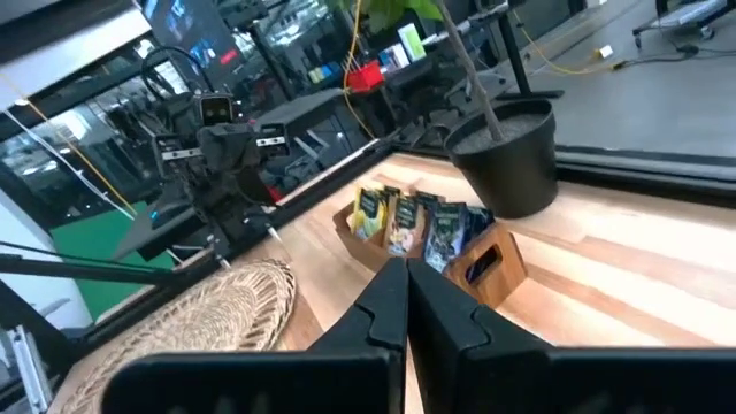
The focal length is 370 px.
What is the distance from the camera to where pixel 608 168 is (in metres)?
0.39

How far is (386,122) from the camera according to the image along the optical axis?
111.43 inches

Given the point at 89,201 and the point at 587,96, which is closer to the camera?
the point at 587,96

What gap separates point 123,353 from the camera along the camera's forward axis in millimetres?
569

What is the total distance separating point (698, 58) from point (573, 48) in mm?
1282

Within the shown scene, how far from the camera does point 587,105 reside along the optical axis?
2686 mm

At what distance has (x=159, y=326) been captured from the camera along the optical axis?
1.941ft

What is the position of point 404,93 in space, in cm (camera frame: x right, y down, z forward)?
(23.8, -86.3, 278.5)

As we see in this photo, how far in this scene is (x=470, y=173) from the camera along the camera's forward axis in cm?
40.0

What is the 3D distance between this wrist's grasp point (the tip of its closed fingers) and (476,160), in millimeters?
294

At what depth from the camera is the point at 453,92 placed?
307.8cm

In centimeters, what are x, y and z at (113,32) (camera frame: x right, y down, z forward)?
(-247.7, -168.7, 352.8)

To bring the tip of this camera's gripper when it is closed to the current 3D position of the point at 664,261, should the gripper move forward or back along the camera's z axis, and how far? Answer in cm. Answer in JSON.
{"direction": "forward", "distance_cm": 17.6}

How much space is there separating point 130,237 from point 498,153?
1.09 meters

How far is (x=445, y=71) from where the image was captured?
109.80 inches

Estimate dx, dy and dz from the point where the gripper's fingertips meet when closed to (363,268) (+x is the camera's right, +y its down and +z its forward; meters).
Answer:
(-0.021, 0.057, 0.370)

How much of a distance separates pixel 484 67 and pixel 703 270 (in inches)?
191.83

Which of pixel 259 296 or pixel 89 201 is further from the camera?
pixel 89 201

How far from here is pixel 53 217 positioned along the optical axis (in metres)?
3.13

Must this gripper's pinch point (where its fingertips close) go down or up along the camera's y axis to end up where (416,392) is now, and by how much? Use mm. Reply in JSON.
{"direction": "down", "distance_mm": 124}

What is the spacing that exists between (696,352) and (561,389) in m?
0.01

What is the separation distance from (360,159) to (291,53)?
118.00 inches

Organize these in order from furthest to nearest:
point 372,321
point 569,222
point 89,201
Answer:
point 89,201
point 569,222
point 372,321

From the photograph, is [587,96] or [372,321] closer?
[372,321]

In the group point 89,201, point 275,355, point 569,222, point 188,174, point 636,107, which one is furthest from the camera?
point 89,201

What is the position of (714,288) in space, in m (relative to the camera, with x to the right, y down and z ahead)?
(0.232, 0.053, 0.250)

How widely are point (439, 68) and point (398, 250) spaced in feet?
8.10
